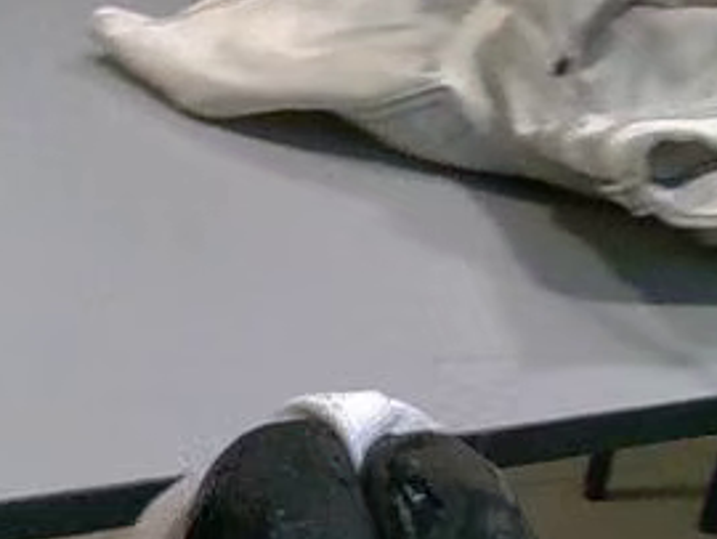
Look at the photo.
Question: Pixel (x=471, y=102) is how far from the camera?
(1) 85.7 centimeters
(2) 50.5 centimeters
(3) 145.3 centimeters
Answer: 2

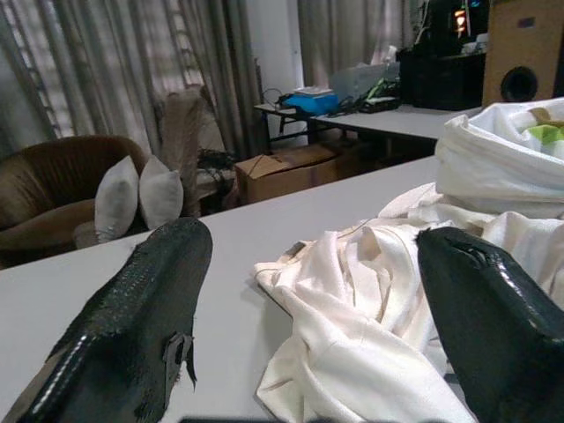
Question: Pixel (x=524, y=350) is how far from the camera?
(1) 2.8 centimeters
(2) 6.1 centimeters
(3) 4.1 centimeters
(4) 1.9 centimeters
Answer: 2

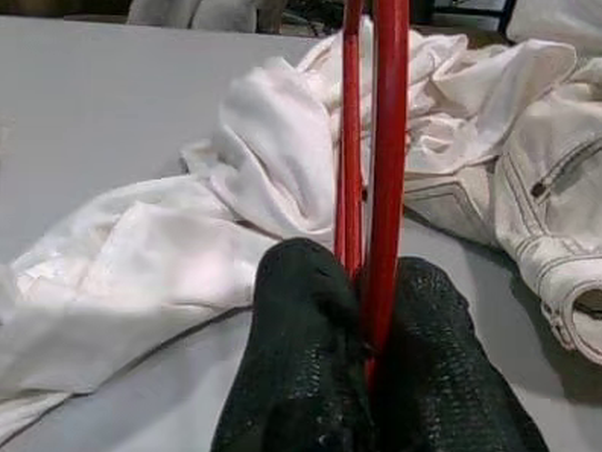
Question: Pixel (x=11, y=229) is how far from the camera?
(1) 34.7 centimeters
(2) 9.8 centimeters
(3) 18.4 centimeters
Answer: 1

